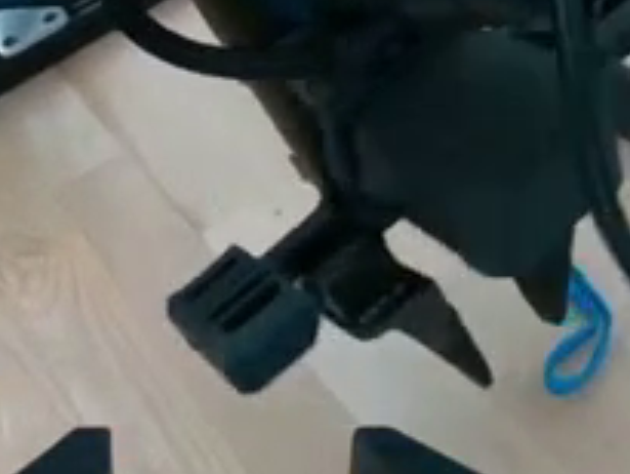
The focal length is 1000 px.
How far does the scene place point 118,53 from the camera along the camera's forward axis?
0.62m

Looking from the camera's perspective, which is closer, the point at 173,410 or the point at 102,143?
the point at 173,410

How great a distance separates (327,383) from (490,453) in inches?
2.81

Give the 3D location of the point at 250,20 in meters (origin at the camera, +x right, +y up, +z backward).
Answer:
(-0.020, 0.062, -0.289)

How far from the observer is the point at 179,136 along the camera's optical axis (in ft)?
1.79

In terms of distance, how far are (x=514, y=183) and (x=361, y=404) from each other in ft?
0.50

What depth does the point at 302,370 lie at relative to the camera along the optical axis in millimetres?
419

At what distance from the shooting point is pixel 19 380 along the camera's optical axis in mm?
448

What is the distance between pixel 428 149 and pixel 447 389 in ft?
0.48

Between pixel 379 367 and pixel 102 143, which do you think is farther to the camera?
pixel 102 143

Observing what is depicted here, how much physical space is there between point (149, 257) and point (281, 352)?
0.20 meters

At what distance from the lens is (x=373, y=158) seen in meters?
0.28

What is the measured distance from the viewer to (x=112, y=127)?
568 mm

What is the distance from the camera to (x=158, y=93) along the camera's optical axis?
1.907ft

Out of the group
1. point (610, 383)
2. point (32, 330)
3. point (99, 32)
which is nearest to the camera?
point (610, 383)

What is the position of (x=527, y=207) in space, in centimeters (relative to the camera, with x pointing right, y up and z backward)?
(5.4, 0.7, -27.9)

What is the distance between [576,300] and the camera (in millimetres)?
416
